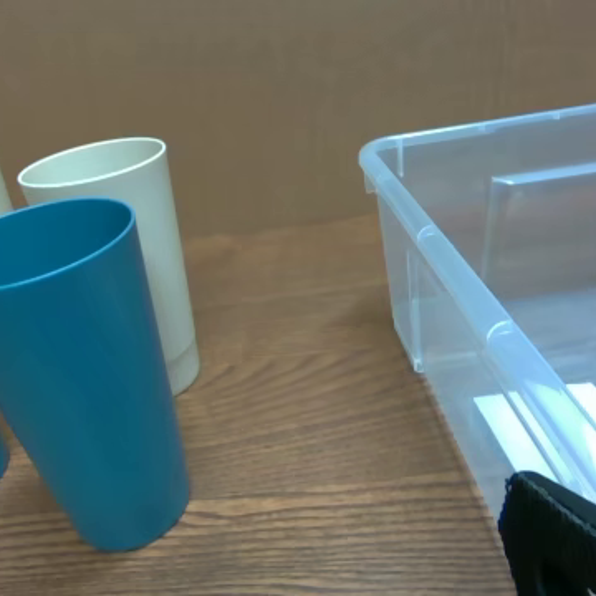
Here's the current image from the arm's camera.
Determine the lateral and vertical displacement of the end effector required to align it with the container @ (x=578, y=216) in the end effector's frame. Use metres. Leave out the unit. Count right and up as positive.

+0.231, -0.037

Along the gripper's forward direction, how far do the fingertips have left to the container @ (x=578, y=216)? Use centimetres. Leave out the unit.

28.5

